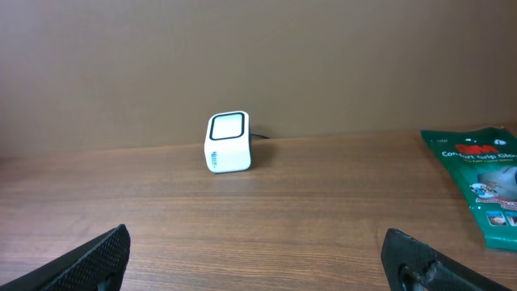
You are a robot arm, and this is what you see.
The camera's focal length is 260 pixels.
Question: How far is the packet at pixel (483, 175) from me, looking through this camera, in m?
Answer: 0.375

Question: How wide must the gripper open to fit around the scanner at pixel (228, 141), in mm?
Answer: 90

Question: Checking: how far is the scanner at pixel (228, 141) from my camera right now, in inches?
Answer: 20.0

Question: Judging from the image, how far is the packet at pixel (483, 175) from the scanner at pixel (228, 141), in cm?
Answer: 40.8

